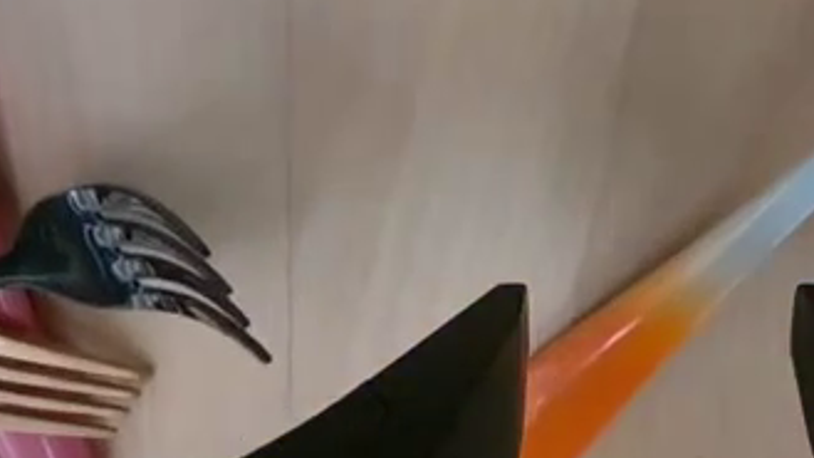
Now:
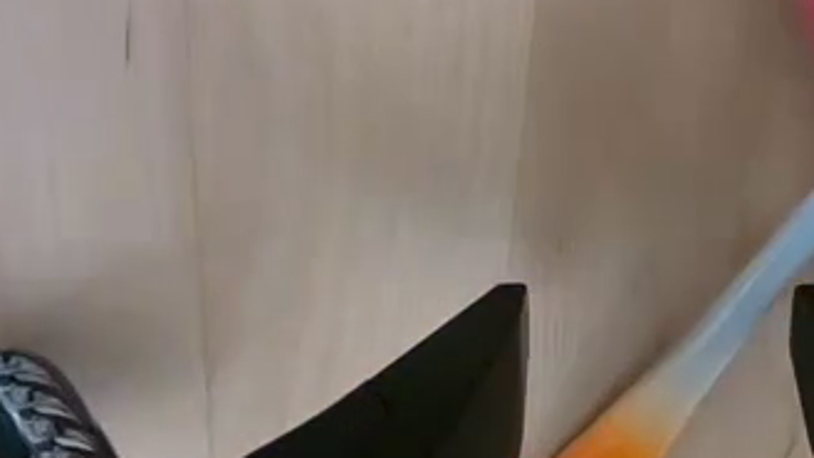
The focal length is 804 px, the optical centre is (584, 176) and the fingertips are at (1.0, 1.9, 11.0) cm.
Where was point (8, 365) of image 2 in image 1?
[104, 201]
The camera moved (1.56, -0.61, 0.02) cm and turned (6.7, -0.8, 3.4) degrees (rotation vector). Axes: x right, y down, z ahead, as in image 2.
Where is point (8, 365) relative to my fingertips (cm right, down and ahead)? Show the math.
In image 1: (104, 201)
Lens distortion: small
Without the rotation = (104, 201) rotated by (-6.7, 0.8, -3.4) degrees = (118, 324)
Shift in x = 118 - 8 = 110 px
Pixels from centre = 118 - 584 = -466 px
Depth = (focal length * move right - pixels from centre * move ahead) / shift = (804 * 1.56 - (-466) * 0.02) / 110 = (1254.24 - (-9.32)) / 110 = 1263.56 / 110 = 11.5 cm
Right of the camera: about -8.4 cm
Down from the camera: about 2.7 cm
Offset = (right, down, depth) - fingertips = (-8.4, 2.7, 11.5) - (1.0, 1.9, 11.0) = (-9.4, 0.8, 0.5) cm
Between the fingers? no
